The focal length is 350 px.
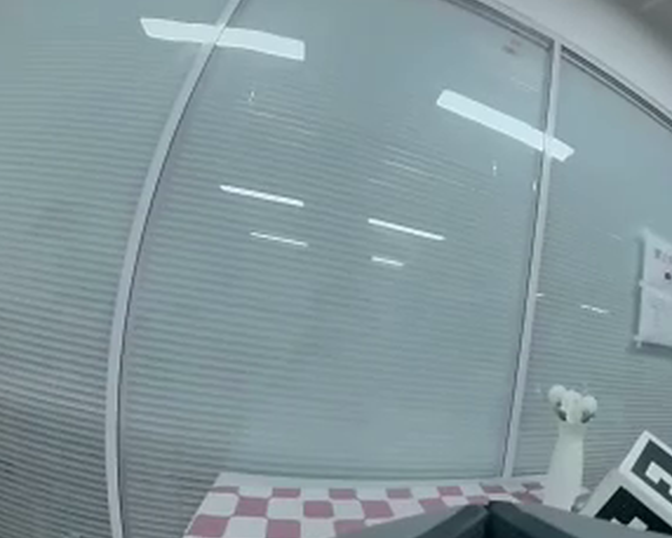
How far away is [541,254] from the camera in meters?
0.977

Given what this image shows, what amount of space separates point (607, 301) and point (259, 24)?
143.6 centimetres

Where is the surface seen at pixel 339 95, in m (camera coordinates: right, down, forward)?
(-0.013, -0.492, 1.015)

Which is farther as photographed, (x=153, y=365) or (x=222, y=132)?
(x=222, y=132)

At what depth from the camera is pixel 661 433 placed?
35.41 inches

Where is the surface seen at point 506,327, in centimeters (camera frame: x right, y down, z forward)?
(48.4, 16.7, 93.7)

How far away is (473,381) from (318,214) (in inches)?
24.44

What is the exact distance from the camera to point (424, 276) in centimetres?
95.0

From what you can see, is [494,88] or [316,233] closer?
[316,233]

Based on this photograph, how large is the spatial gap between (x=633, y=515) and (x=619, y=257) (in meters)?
1.248

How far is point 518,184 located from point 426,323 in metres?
0.534

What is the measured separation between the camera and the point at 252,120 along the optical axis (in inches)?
38.97

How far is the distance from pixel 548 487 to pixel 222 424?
82.6 cm

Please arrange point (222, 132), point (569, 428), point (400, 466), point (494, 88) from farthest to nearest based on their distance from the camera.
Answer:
point (494, 88)
point (222, 132)
point (400, 466)
point (569, 428)

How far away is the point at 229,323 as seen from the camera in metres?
0.908

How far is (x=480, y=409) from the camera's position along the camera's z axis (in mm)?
895

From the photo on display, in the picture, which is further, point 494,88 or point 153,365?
point 494,88

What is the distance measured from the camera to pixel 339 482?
0.811m

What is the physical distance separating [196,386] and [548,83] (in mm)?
1463

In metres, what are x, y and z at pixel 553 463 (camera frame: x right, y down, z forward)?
(0.495, 0.478, 0.661)

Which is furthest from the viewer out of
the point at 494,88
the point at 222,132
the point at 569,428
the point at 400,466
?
the point at 494,88

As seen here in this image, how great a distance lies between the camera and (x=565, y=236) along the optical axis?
99.1 centimetres

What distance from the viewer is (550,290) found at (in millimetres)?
962
